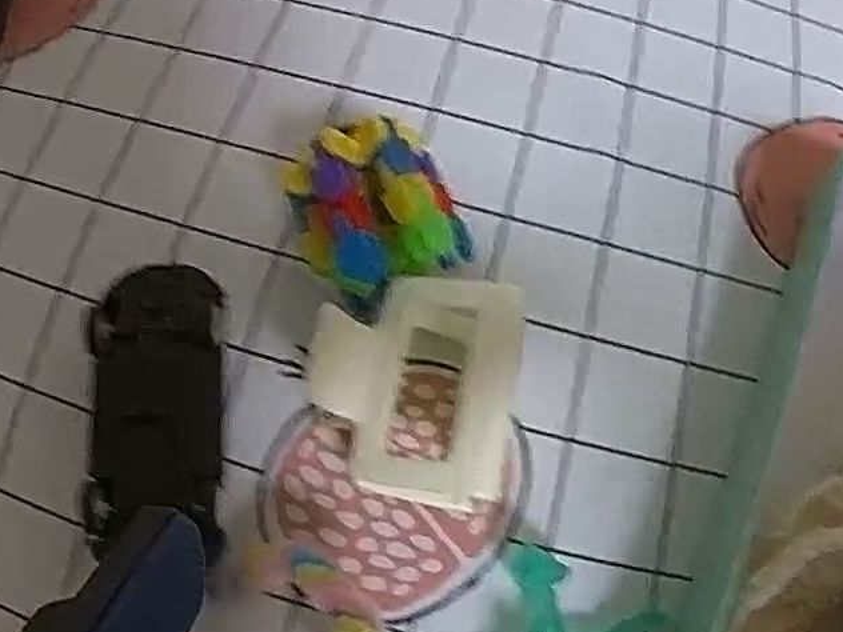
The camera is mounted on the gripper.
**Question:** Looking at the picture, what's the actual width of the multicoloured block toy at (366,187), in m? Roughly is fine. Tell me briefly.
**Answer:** I'd say 0.04 m.

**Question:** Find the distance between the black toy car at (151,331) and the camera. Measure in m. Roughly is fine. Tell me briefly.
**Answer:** That's 0.18 m.

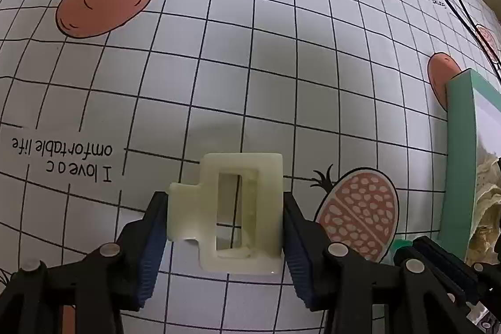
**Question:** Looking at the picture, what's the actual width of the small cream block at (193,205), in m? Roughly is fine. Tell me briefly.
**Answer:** I'd say 0.05 m.

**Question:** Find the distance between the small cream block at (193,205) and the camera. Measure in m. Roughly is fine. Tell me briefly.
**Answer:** That's 0.11 m.

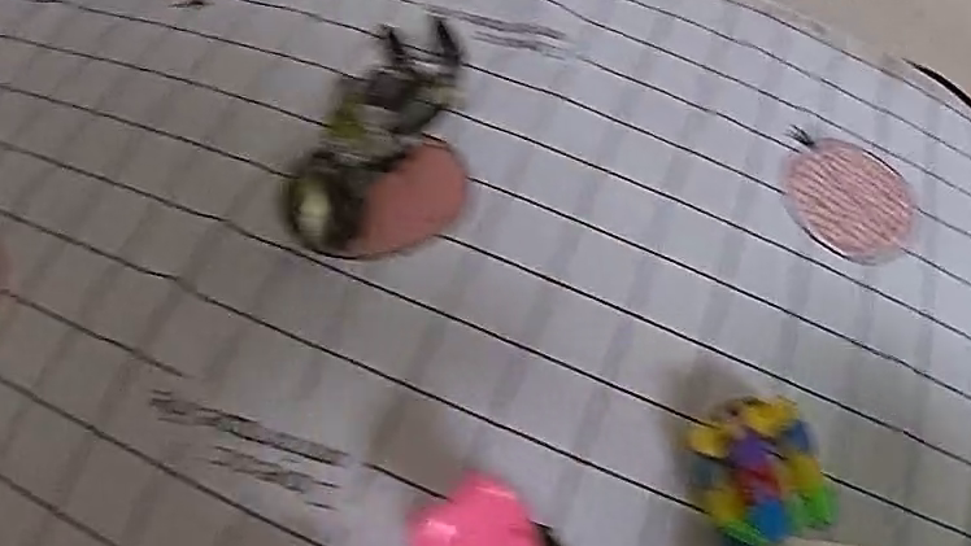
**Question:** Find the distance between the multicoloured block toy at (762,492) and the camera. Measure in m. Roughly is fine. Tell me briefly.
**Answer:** That's 0.22 m.

